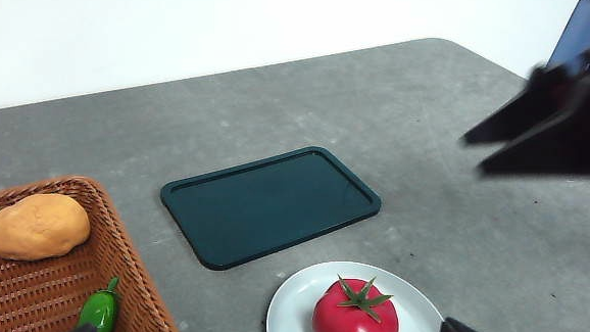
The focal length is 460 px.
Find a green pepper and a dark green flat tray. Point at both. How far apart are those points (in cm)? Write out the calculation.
Green pepper: pixel (98, 312), depth: about 41.5 cm
Dark green flat tray: pixel (268, 204), depth: about 61.0 cm
Offset in the image plane: about 18.3 cm
Depth offset = 61.0 - 41.5 = 19.5 cm
Distance = sqrt(offset in the image plane^2 + depth offset^2) = sqrt(18.3^2 + 19.5^2) = 26.7 cm
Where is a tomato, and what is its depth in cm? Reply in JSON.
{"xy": [355, 325], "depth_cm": 41.1}
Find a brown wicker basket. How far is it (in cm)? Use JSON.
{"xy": [156, 329], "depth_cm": 39.1}
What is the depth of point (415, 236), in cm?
60.0
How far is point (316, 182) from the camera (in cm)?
65.6
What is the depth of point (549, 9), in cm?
133.2
